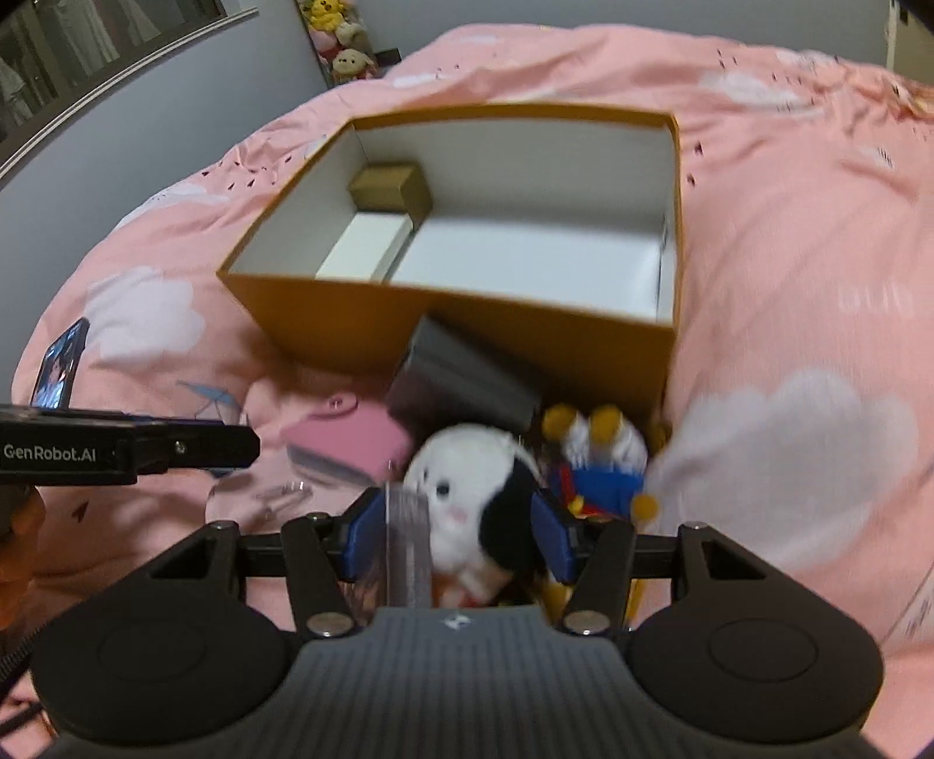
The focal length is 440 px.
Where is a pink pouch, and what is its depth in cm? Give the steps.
Location: (348, 441)
Endpoints: (308, 476), (391, 417)
Span in pixels = sqrt((391 - 308)**2 + (476 - 417)**2) = 102 px
True span ~ 6.4 cm
Depth = focal length * true span / span in pixels = 440 * 6.4 / 102 = 27.6 cm
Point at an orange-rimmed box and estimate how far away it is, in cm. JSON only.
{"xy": [549, 243], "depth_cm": 36.5}
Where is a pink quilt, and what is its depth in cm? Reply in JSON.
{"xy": [802, 399], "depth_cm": 14.7}
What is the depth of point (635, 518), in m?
0.190
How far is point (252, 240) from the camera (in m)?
0.298
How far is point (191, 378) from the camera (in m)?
0.284
